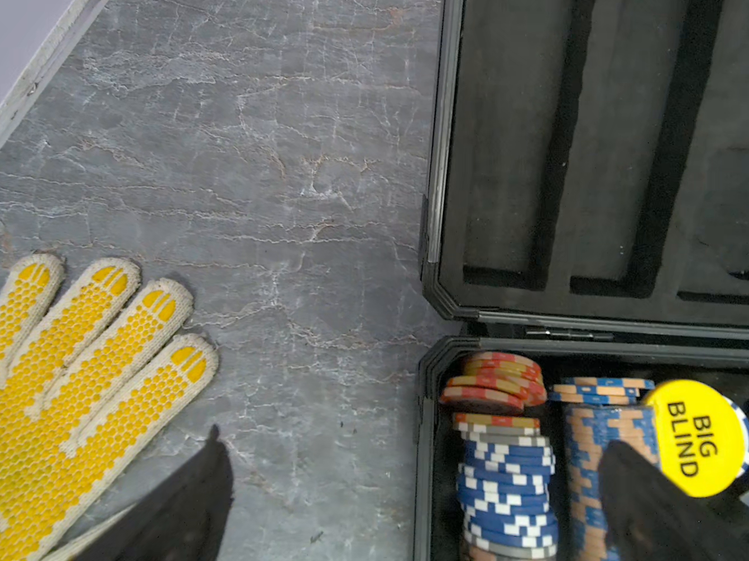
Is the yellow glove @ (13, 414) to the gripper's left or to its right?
left
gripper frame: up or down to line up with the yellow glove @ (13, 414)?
down
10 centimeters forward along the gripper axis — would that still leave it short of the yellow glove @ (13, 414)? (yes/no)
no
